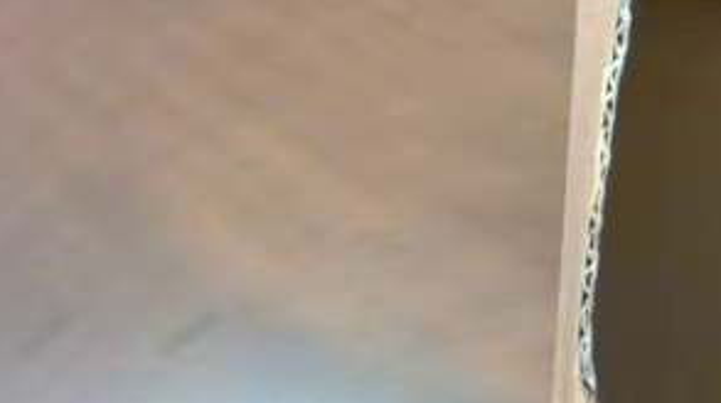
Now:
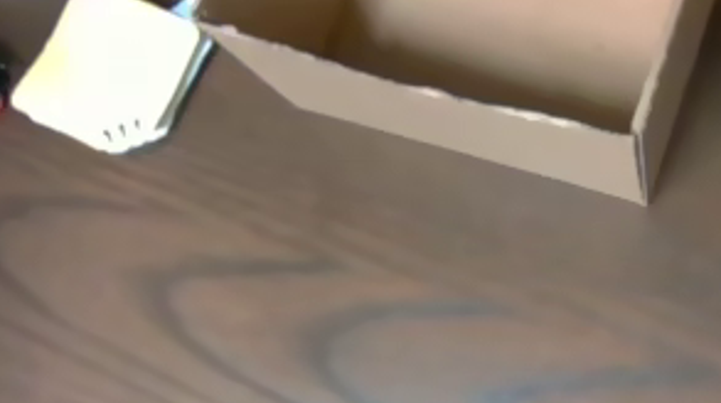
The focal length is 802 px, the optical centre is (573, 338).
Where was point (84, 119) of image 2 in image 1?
out of view
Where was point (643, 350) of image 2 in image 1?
out of view
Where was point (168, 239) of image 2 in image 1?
out of view
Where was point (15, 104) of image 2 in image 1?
out of view
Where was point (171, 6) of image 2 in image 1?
out of view
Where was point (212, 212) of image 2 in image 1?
out of view
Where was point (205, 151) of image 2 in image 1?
out of view
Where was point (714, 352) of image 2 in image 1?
out of view
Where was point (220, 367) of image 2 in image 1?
out of view
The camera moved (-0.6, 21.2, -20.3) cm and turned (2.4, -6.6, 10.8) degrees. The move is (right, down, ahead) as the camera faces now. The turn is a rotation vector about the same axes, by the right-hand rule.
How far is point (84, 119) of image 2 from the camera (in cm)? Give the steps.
Match in image 1: out of view, so can't triangulate
Depth ≈ 41.5 cm
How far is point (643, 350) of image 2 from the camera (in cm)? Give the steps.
Match in image 1: out of view, so can't triangulate
Depth ≈ 38.0 cm
